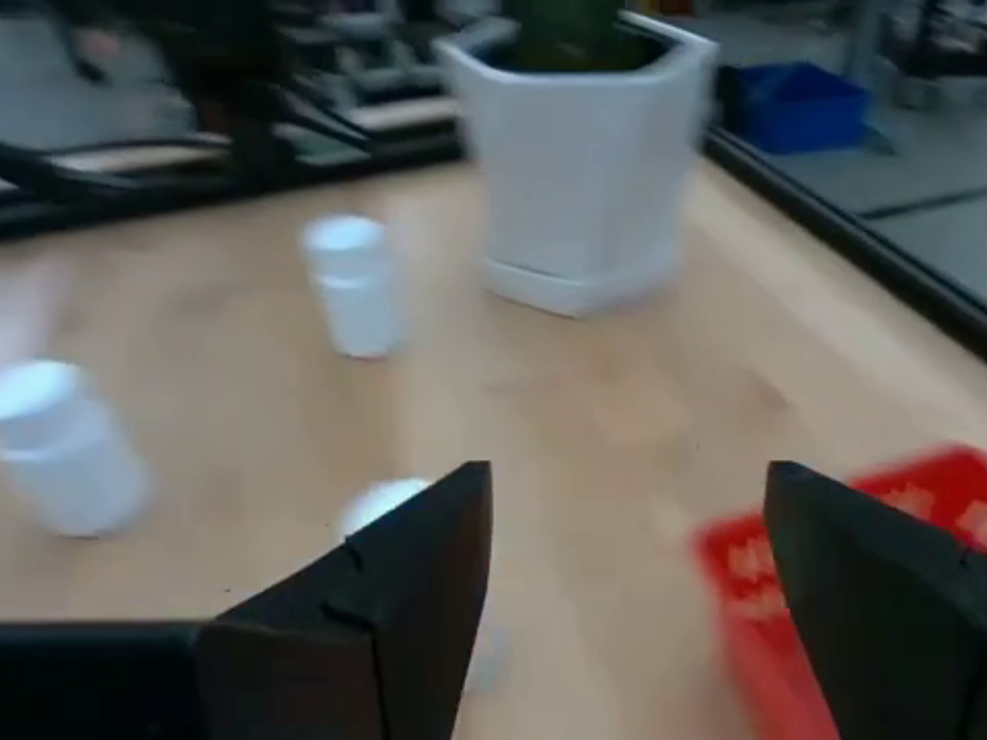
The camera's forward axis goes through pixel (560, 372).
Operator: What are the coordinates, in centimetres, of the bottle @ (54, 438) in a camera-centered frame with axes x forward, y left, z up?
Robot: (26.0, 20.0, -2.6)
